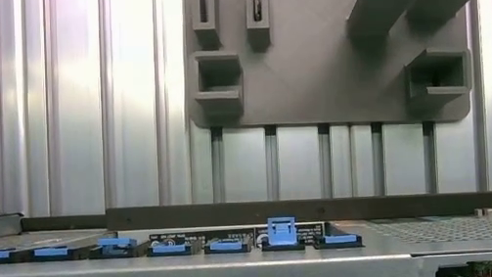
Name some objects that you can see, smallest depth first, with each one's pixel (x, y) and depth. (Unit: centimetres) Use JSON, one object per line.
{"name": "blue plastic clip", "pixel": [56, 251], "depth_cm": 13.3}
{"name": "blue plastic clip", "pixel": [229, 245], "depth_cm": 13.8}
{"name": "blue plastic clip", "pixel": [349, 238], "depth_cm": 14.0}
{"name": "blue plastic clip", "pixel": [282, 231], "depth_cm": 15.1}
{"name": "gray plastic tool holder", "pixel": [219, 73], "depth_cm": 25.9}
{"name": "gray plastic tool holder", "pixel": [436, 77], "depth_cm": 27.3}

